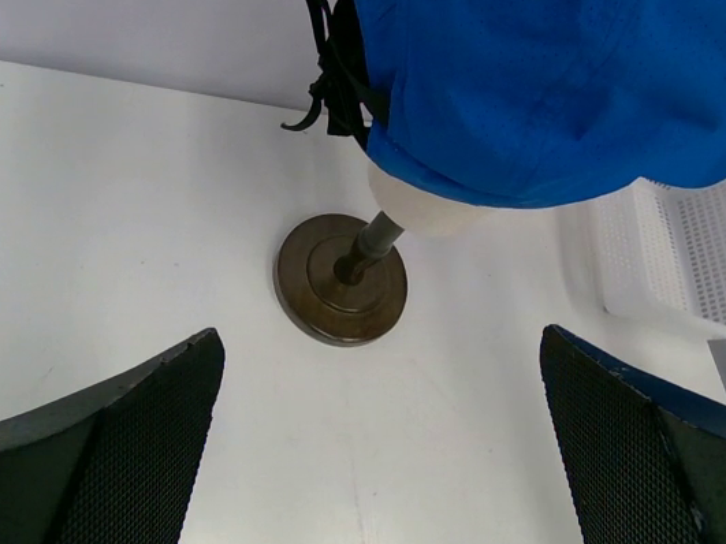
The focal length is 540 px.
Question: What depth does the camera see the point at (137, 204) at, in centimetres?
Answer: Approx. 56.3 centimetres.

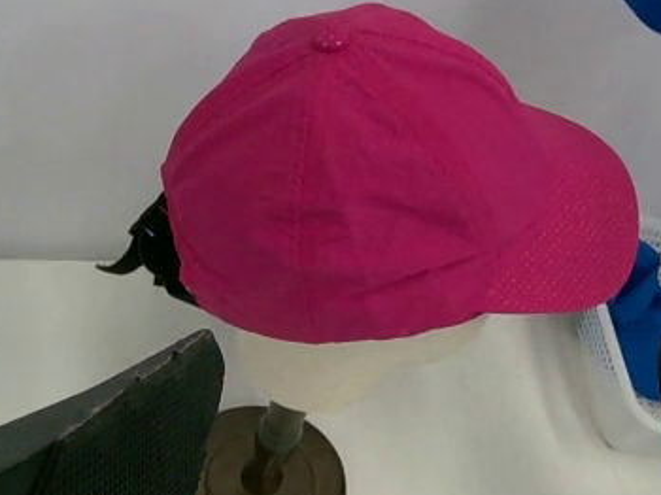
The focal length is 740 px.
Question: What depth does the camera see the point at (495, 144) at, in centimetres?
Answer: Approx. 34.3 centimetres.

